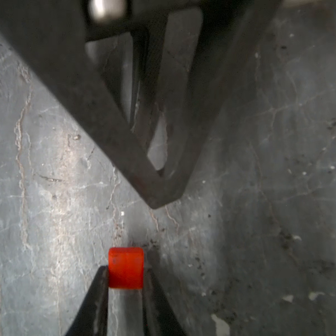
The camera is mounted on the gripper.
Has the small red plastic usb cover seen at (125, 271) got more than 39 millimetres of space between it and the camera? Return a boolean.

true

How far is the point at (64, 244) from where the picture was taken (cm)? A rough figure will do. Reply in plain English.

The point at (64, 244) is at a depth of 10 centimetres.

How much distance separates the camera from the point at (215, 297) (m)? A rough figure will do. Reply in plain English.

Seen from the camera, the point at (215, 297) lies at a depth of 0.11 metres.

